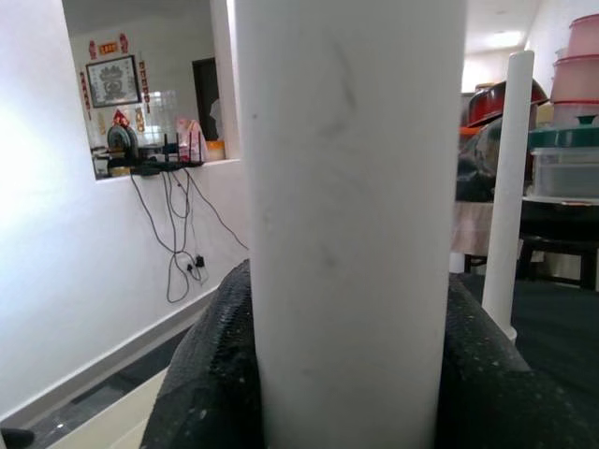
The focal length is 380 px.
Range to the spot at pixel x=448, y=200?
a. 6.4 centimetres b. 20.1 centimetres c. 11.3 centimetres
a
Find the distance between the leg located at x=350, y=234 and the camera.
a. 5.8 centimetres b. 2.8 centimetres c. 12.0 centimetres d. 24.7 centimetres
a
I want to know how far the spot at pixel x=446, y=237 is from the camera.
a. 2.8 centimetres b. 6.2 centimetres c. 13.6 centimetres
b
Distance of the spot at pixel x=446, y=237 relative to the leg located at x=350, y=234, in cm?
1.7 centimetres
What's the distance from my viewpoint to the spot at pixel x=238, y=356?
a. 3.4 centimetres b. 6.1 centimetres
b
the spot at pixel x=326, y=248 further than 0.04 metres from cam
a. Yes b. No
a
